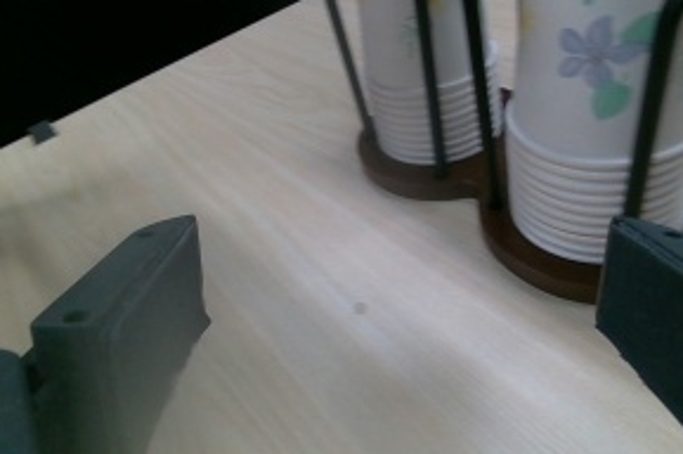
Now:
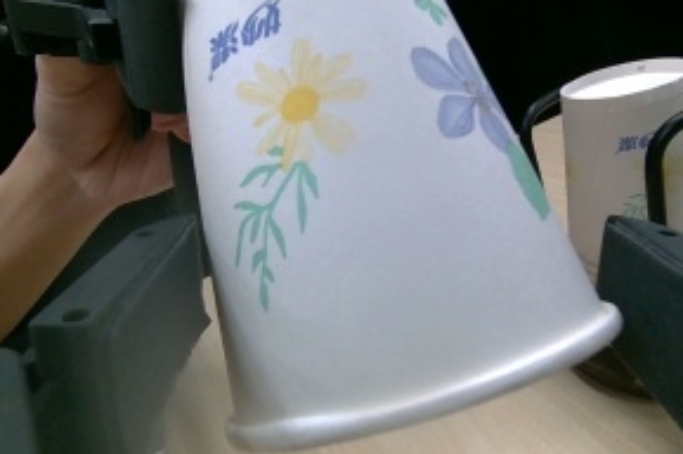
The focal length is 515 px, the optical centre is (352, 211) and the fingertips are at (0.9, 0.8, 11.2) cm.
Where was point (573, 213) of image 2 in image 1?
[365, 36]
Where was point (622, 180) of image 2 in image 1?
[399, 3]
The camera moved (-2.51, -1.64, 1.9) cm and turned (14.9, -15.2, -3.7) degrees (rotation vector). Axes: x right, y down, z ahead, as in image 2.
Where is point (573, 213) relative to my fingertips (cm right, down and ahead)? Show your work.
Match in image 1: (365, 36)
Lens distortion: small
With the camera's turn undone = (365, 36) rotated by (-14.9, 15.2, 3.7) degrees = (509, 178)
Disparity in x = 509 - 573 = -64 px
Pixels from centre = 509 - 352 = 157 px
Depth = (focal length × move right - pixels from centre × move ahead) / disparity = (515 × (-2.51) - 157 × 1.9) / (-64) = (-1292.65 - 298.3) / (-64) = -1590.95 / (-64) = 24.9 cm
Right of the camera = (x - centre x) × depth / focal length = (573 - 352) × 24.9 / 515 = 10.7 cm
Down from the camera = (y - centre y) × depth / focal length = (213 - 211) × 24.9 / 515 = 0.1 cm
From the fingertips = (right, down, depth) - fingertips = (10.7, 0.1, 24.9) - (0.9, 0.8, 11.2) = (9.8, -0.7, 13.7) cm
Between the fingers? no
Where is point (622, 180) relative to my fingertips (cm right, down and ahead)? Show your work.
Match in image 1: (399, 3)
Lens distortion: small
With the camera's turn undone = (399, 3) rotated by (-14.9, 15.2, 3.7) degrees = (545, 147)
Disparity in x = 545 - 622 = -77 px
Pixels from centre = 545 - 352 = 193 px
Depth = (focal length × move right - pixels from centre × move ahead) / disparity = (515 × (-2.51) - 193 × 1.9) / (-77) = (-1292.65 - 366.7) / (-77) = -1659.35 / (-77) = 21.5 cm
Right of the camera = (x - centre x) × depth / focal length = (622 - 352) × 21.5 / 515 = 11.3 cm
Down from the camera = (y - centre y) × depth / focal length = (180 - 211) × 21.5 / 515 = -1.3 cm
From the fingertips = (right, down, depth) - fingertips = (11.3, -1.3, 21.5) - (0.9, 0.8, 11.2) = (10.4, -2.1, 10.3) cm
Between the fingers? no
